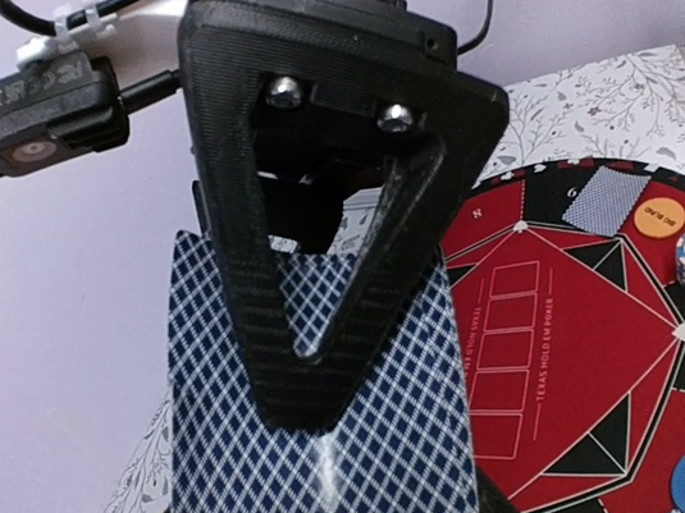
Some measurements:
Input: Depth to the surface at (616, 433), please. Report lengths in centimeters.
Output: 23.2 cm.
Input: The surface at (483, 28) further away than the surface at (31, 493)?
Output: Yes
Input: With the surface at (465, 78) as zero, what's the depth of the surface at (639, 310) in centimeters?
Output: Around 20.0 cm, I think.
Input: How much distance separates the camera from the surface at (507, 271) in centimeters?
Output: It's roughly 38.8 cm from the lens.
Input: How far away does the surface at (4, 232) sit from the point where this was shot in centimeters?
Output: I'd estimate 45.3 cm.
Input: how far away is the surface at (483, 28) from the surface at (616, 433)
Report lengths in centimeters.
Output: The distance is about 64.4 cm.
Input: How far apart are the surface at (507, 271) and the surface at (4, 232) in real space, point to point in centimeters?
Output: Close to 60.1 cm.
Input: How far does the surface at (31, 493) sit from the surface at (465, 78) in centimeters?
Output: Straight line: 66.0 cm.
